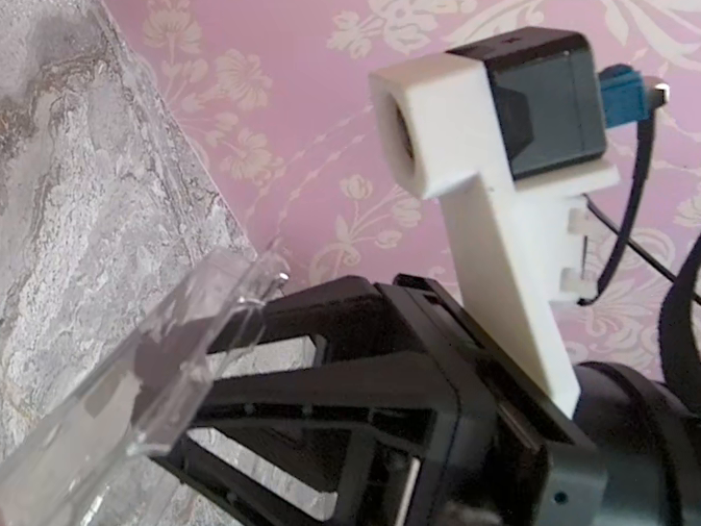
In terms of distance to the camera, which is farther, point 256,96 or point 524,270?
point 256,96

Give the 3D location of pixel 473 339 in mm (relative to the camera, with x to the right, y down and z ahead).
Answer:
(31, 19, 233)

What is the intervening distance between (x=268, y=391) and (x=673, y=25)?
414 mm

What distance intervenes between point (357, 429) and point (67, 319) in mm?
182

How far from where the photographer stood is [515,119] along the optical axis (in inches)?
7.55

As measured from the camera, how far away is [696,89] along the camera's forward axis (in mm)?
542

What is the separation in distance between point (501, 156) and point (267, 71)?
1.221ft

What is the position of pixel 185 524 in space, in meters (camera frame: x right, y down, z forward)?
(-0.087, 0.129, 0.385)

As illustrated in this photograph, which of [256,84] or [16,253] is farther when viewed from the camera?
[256,84]

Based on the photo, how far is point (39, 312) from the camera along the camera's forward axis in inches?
12.11

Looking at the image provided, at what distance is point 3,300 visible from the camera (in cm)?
28.7

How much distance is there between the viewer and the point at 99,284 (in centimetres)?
35.6

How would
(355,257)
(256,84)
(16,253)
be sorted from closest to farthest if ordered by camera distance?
1. (16,253)
2. (256,84)
3. (355,257)

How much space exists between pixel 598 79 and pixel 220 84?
0.391m

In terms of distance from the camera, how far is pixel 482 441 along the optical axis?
198 mm

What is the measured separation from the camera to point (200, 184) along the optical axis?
1.603 feet

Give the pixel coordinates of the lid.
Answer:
(73,434)

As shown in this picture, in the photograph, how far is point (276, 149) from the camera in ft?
1.906
